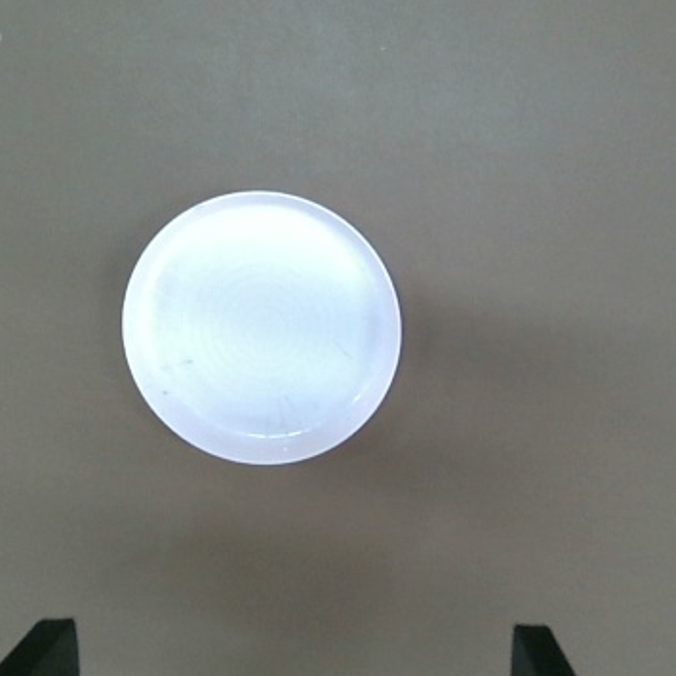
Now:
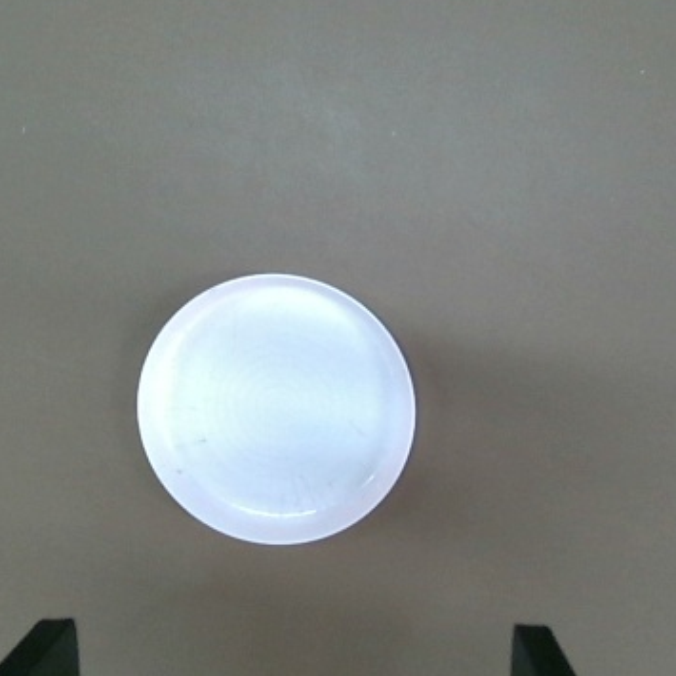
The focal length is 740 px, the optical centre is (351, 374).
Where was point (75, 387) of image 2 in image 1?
[58, 307]
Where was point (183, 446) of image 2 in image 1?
[169, 367]
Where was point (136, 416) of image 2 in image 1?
[121, 339]
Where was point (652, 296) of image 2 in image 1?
[637, 219]
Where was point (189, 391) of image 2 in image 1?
[174, 311]
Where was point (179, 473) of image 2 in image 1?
[165, 394]
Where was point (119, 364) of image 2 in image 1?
[103, 284]
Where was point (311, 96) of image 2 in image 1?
[299, 7]
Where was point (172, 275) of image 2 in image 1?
[156, 192]
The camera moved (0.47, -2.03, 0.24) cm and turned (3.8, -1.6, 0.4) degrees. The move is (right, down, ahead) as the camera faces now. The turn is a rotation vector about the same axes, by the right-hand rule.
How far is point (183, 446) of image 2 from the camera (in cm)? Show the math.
In image 1: (169, 367)
Lens distortion: small
With the camera's turn undone = (169, 367) rotated by (-3.8, 1.6, -0.4) degrees = (191, 417)
Parallax in y = 417 - 446 = -29 px
Pixels from centre = 417 - 374 = 43 px
Depth = (focal length * move down - pixels from centre * move ahead) / parallax = (740 * (-2.03) - 43 * 0.24) / (-29) = (-1502.2 - 10.32) / (-29) = -1512.52 / (-29) = 52.2 cm
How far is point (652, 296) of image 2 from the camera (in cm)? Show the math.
In image 1: (637, 219)
Lens distortion: small
With the camera's turn undone = (637, 219) rotated by (-3.8, 1.6, -0.4) degrees = (657, 266)
Parallax in y = 266 - 296 = -30 px
Pixels from centre = 266 - 374 = -108 px
Depth = (focal length * move down - pixels from centre * move ahead) / parallax = (740 * (-2.03) - (-108) * 0.24) / (-30) = (-1502.2 - (-25.92)) / (-30) = -1476.28 / (-30) = 49.2 cm
